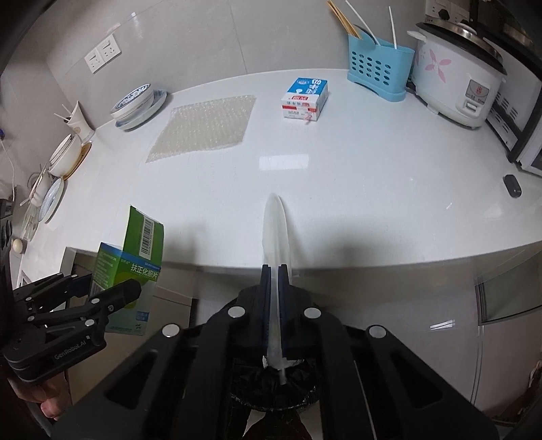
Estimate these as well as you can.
- estimated depth of the spot at pixel (252, 52): 0.444 m
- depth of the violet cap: Not found
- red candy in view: False
- depth at the bubble wrap sheet: 0.389 m
- distance camera to the spot at pixel (338, 240): 0.239 m
